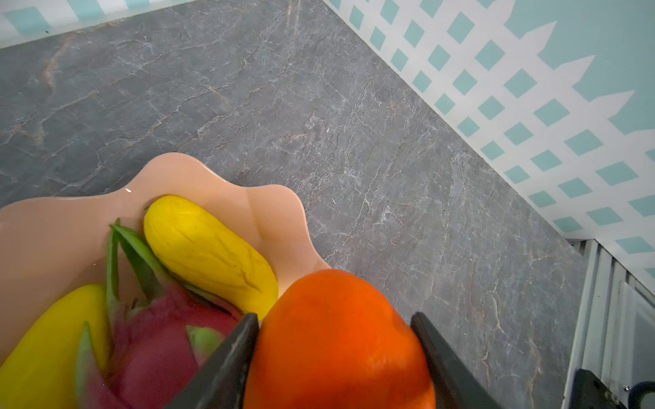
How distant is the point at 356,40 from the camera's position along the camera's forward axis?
0.419 m

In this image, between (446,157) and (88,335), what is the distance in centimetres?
42.9

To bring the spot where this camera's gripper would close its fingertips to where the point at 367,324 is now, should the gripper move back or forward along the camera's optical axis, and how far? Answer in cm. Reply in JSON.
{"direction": "back", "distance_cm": 2.0}

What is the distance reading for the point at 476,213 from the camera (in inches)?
13.58

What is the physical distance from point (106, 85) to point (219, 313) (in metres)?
0.280

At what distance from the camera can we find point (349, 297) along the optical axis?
8.2cm

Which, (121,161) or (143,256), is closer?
(143,256)

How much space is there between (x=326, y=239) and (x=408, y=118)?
244 mm

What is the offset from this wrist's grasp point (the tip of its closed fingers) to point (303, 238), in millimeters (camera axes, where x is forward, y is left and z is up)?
(115, 24, 17)

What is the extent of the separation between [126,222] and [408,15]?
0.484 m

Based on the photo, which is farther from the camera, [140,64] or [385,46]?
[385,46]

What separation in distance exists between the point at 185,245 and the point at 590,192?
21.65 inches

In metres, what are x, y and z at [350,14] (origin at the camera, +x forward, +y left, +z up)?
(0.468, -0.041, 0.350)

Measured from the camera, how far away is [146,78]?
0.905ft

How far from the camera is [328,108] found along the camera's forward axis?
341 mm

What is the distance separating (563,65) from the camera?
0.994ft

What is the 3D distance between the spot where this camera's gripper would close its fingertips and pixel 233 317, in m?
0.106

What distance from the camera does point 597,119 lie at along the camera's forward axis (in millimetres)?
308

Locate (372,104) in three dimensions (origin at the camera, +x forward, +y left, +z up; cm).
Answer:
(37.1, -6.8, 14.2)

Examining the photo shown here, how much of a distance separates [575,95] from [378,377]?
0.441m

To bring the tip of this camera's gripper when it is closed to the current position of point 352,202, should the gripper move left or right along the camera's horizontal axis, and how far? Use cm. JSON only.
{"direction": "right", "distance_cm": 3.0}

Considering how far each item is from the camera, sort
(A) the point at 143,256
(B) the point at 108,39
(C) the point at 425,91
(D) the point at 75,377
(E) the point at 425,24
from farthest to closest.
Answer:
(C) the point at 425,91
(E) the point at 425,24
(B) the point at 108,39
(A) the point at 143,256
(D) the point at 75,377

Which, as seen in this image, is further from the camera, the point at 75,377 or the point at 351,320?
the point at 75,377

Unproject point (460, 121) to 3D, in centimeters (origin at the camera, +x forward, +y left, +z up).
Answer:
(43.8, -24.8, 13.7)

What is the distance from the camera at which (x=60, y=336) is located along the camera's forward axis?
133 millimetres

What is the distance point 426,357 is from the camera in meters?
0.071

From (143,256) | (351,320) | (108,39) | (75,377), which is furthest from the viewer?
(108,39)
